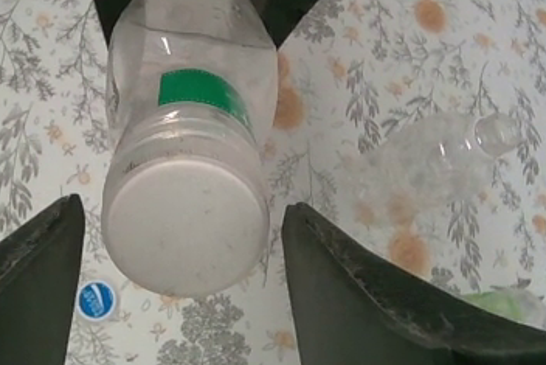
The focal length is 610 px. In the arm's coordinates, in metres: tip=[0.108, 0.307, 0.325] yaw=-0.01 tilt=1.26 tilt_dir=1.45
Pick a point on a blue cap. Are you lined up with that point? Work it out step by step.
Blue cap: pixel (96, 300)
Where the gripper would land if lowered vertically: (180, 214)
Error right in the picture ~ 0.035 m (measured parallel to the ground, though from here the point appears left of the landing spot)
Error up in the picture ~ 0.014 m (measured parallel to the ground, though from here the point appears below the landing spot)
Picture right, in the arm's axes = (cos(yaw), sin(yaw)) = (cos(-0.01), sin(-0.01)) = (1.000, -0.010)
Picture up, in the arm's axes = (-sin(yaw), cos(yaw)) = (0.010, 1.000)
Move = error right * picture right + error up * picture up = 0.035 * (1.000, -0.010) + 0.014 * (0.010, 1.000) = (0.035, 0.014) m
Goal = tip + move = (0.108, 0.307) + (0.035, 0.014) = (0.143, 0.321) m
Length of the move = sqrt(0.035**2 + 0.014**2) = 0.038 m
Lined up (within 0.02 m)? 0.038 >= 0.02, so no
